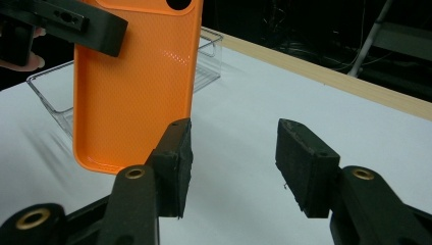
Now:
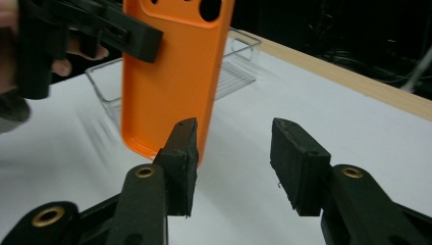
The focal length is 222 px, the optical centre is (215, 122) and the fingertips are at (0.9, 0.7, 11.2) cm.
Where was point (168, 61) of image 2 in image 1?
[135, 54]
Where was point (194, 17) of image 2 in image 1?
[160, 7]
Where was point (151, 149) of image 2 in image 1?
[113, 165]
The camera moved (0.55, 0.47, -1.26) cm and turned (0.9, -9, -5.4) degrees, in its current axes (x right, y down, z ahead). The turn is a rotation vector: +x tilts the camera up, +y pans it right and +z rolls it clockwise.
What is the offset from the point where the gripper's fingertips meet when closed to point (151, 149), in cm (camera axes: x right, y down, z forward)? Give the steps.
In image 1: (113, 165)
Lens distortion: small
With the camera's turn undone = (113, 165) rotated by (-0.9, 9, 5.4) degrees = (149, 158)
Parallax in y = 158 - 149 = 9 px, too small to triangulate
Depth by eye: about 18.4 cm
Right of the camera = (x - centre x) * depth / focal length = (151 - 215) * 18.4 / 222 = -5.3 cm
Down from the camera = (y - centre y) * depth / focal length = (149 - 122) * 18.4 / 222 = 2.2 cm
Offset = (right, down, depth) - fingertips = (-5.3, 2.2, 18.4) - (0.9, 0.7, 11.2) = (-6.2, 1.5, 7.2) cm
If I closed now, would that point be between the fingertips? no
